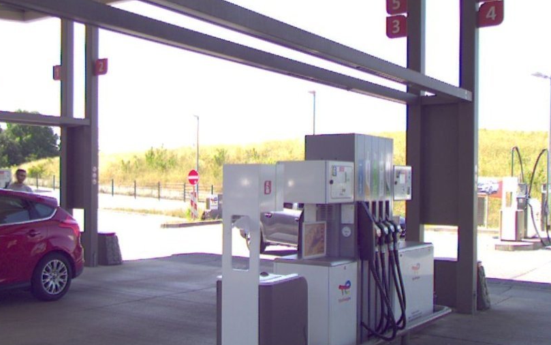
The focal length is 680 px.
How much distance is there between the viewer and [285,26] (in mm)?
4818

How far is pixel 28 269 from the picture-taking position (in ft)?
27.5

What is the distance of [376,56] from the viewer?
6166 mm

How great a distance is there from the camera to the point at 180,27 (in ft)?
16.2

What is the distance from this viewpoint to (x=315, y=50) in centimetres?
540

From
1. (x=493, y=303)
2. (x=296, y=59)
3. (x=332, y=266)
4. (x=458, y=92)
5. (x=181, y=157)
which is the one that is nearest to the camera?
(x=332, y=266)

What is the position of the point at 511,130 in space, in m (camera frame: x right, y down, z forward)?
(22.61, -3.86, 67.88)

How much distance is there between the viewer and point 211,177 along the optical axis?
58370mm

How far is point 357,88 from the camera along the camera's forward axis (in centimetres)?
761

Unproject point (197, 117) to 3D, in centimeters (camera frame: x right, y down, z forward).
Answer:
(-397, -266, 3412)

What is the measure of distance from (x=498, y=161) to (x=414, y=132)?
46.0 m

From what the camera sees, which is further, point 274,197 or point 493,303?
point 493,303

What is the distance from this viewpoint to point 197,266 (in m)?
13.1

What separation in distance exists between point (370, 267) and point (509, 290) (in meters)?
5.26

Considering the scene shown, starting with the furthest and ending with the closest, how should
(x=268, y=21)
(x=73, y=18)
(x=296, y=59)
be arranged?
(x=296, y=59), (x=268, y=21), (x=73, y=18)

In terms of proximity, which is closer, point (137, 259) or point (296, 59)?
point (296, 59)

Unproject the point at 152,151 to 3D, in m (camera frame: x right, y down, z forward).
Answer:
(-12.50, -2.05, 67.45)

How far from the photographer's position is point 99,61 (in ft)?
40.6

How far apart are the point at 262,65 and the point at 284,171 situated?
3.68 feet

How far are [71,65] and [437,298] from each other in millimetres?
8142

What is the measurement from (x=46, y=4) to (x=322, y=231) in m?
3.33

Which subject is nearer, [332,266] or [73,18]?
[73,18]

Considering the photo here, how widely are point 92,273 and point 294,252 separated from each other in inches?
243
